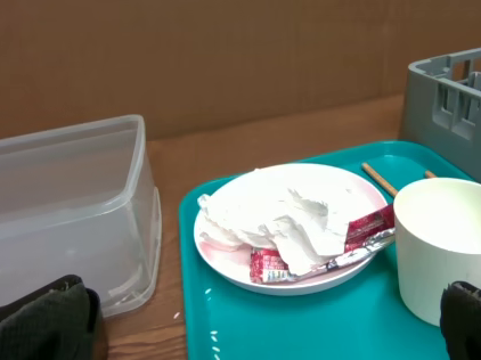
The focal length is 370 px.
Query: Figure out the distance from the fingertips to the white cup.
Result: Around 225mm
Query: Measure the gap from the fingertips to the plate seen at (300, 176).
Result: Around 342mm
